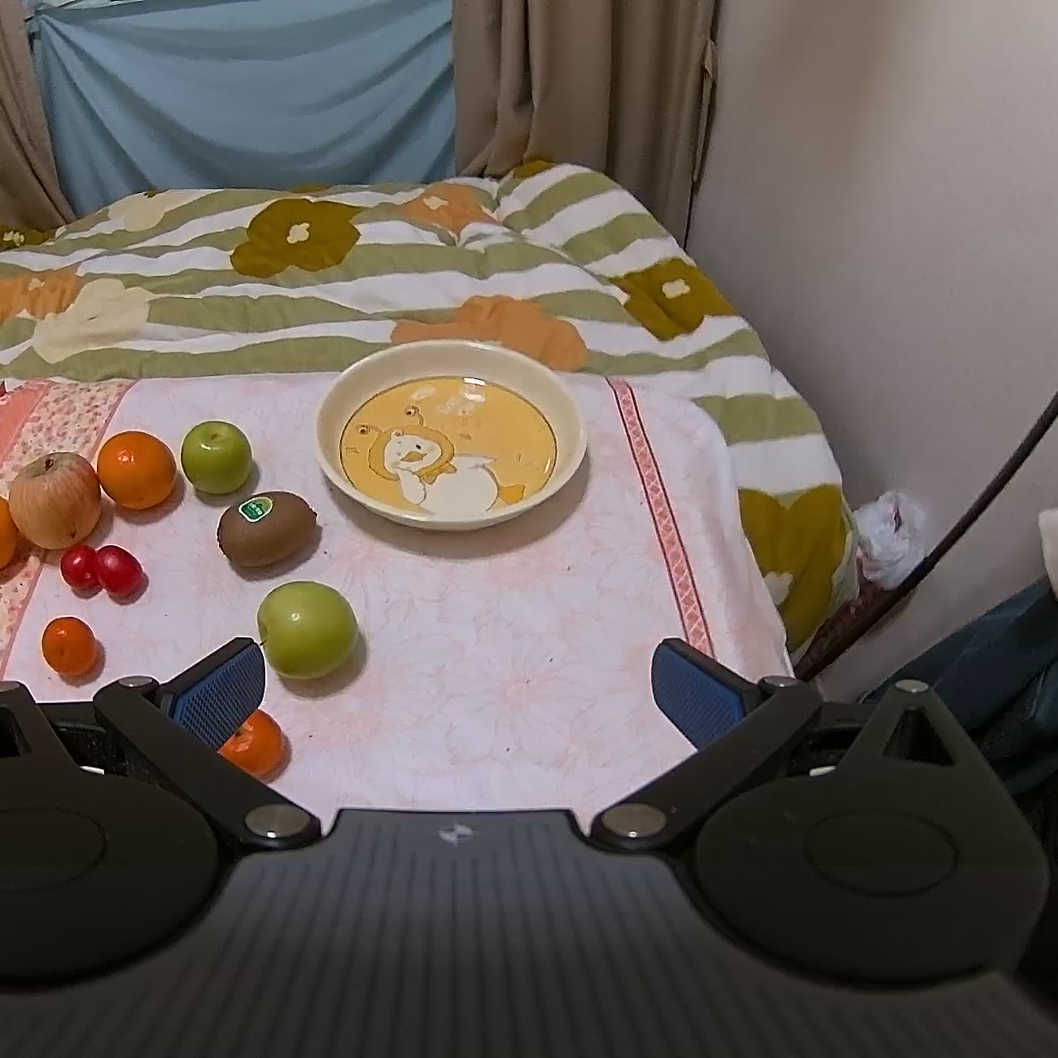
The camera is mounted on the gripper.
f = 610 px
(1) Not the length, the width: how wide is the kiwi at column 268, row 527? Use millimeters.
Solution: It measures about 66 millimeters.
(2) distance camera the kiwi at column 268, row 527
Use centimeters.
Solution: Close to 36.6 centimeters.
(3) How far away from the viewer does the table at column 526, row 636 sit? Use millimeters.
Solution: About 358 millimeters.
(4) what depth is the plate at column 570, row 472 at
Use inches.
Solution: Approximately 15.8 inches.
